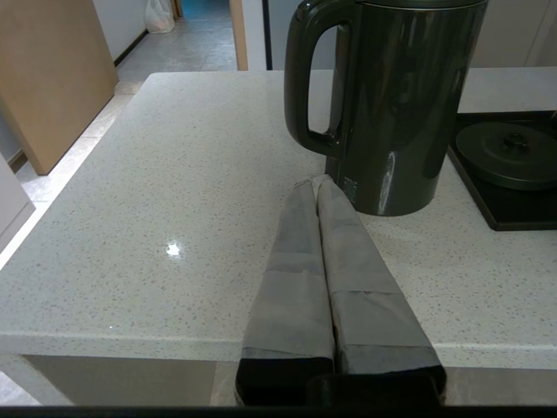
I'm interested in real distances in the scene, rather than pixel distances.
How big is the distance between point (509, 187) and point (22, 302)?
1.873 feet

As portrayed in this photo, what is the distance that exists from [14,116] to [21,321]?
207.9cm

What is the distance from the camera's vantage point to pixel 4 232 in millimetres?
1833

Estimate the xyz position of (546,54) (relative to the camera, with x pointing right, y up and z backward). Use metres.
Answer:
(1.312, 0.757, -1.842)

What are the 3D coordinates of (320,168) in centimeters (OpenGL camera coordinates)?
(5.9, 5.6, -53.5)

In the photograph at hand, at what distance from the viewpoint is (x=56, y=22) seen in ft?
7.725

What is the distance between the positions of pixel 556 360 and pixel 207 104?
0.622 metres

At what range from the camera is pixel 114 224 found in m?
0.468

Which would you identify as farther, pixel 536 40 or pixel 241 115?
pixel 536 40

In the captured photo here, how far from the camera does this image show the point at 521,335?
328 mm

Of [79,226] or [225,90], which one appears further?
[225,90]

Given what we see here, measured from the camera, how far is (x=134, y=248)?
0.438 metres

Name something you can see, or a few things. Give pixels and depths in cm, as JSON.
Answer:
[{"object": "kettle", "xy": [396, 104], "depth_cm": 36.4}]

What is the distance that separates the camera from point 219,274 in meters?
0.401

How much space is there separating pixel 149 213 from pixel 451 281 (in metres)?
0.359

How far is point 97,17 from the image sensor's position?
9.429ft

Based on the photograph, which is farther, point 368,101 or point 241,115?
point 241,115

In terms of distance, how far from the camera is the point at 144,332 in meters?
0.351
